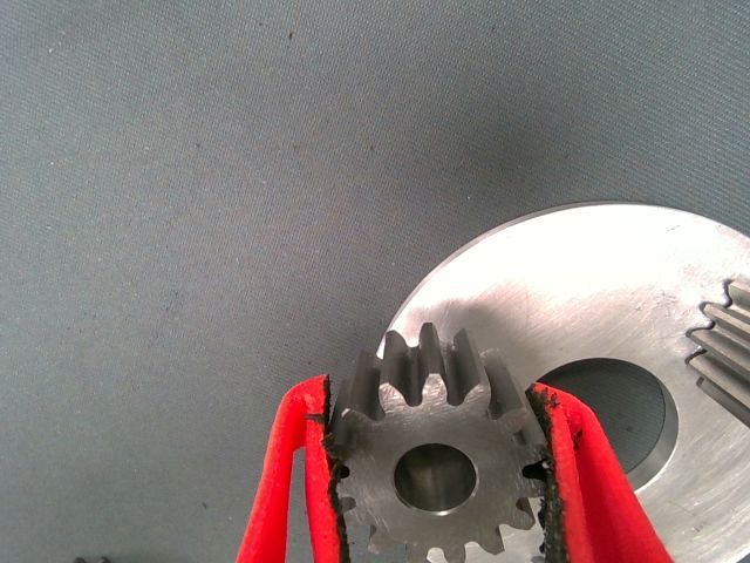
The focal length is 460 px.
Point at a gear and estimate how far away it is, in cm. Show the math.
Position in the image: (436, 463)
Endpoints: (336, 452), (543, 434)
Span in pixels = sqrt((543 - 336)**2 + (452 - 434)**2) = 208 px
Actual span ~ 3.6 cm
Depth = focal length * actual span / span in pixels = 460 * 3.6 / 208 = 8.0 cm
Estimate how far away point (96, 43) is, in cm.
12.3
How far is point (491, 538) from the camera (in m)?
0.085
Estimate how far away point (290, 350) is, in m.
0.144
